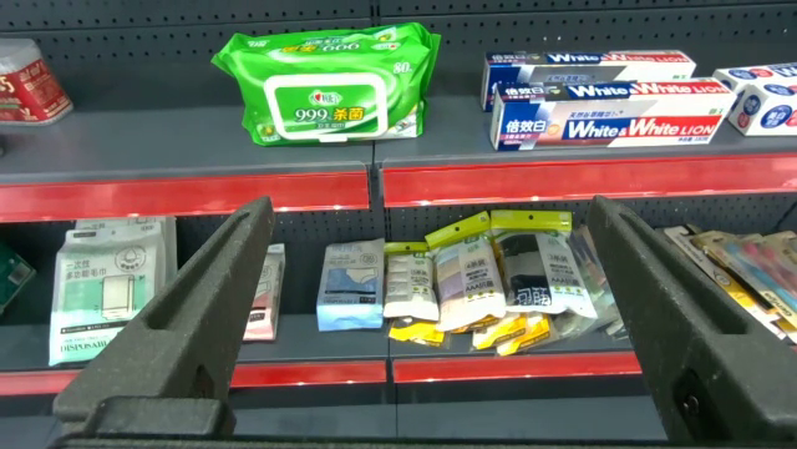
Determine whether the green wipes pack located at 333,82 is narrower than 0.054 m. Yes or no?

No

